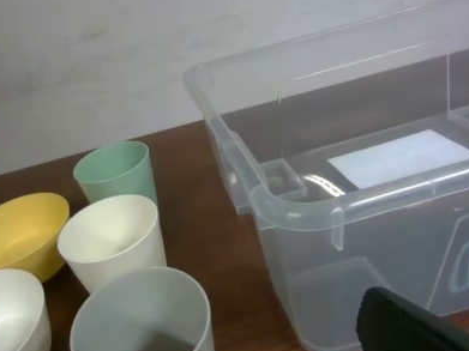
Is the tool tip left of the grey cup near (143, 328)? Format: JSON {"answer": false}
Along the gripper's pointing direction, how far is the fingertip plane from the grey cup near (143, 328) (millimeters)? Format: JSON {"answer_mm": 110}
